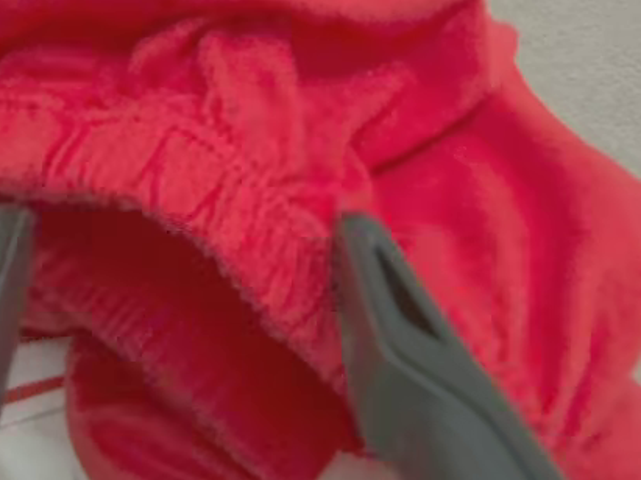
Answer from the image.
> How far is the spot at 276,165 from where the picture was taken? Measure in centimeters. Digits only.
11.1
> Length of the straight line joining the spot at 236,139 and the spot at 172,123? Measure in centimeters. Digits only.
1.0
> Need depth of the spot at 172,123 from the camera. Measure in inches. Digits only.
4.1
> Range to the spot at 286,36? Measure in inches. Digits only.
4.5
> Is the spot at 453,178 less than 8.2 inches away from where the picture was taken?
yes
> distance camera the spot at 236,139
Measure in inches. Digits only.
4.2
